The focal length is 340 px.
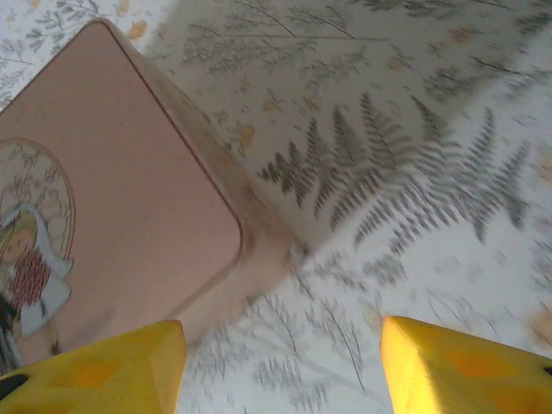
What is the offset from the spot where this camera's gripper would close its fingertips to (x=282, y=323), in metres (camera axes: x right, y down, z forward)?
(0.001, 0.037, 0.114)

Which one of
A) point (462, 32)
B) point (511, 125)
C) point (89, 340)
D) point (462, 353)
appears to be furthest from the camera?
point (462, 32)

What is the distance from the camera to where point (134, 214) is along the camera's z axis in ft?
0.51

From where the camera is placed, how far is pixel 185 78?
10.88 inches

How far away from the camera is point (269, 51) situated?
25.4 cm

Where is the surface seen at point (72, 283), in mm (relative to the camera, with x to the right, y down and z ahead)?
(-98, 36, 158)

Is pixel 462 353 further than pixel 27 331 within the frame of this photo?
No

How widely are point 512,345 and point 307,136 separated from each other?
0.17 m

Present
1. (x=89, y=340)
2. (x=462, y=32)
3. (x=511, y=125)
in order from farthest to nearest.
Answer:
(x=462, y=32) > (x=511, y=125) > (x=89, y=340)

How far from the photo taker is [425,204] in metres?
0.20

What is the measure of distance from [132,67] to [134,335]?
0.486ft

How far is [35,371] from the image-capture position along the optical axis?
0.212 feet

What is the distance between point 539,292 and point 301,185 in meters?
0.14

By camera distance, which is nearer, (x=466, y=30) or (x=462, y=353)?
(x=462, y=353)

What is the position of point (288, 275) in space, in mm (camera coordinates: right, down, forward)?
(6, 43, 212)

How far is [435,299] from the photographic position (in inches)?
7.20

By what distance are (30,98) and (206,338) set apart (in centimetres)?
18.3

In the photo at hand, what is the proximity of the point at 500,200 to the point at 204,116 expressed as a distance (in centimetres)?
20.6

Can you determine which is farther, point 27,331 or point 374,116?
point 374,116

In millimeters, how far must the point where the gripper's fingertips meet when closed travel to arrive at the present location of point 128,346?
40

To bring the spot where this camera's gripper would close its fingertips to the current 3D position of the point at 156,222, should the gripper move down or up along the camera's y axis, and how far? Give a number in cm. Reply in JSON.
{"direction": "up", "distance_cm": 2.8}

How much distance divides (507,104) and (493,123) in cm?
1.3

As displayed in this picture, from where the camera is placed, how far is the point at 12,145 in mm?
195

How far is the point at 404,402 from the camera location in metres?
0.08

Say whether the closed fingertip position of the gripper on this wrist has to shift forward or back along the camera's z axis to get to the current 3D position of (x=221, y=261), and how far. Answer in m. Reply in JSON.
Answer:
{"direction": "forward", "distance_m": 0.041}

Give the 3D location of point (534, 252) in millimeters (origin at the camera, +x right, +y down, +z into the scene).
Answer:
(132, 24, 172)

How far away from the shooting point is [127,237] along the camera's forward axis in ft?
0.50
